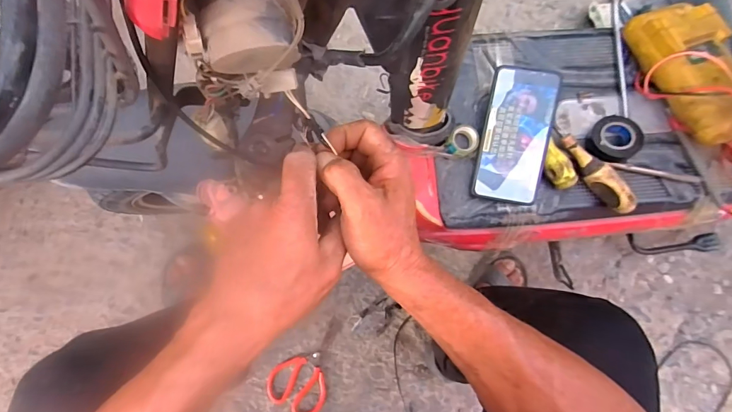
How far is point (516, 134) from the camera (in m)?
0.484
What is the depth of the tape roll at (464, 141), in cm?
50.1
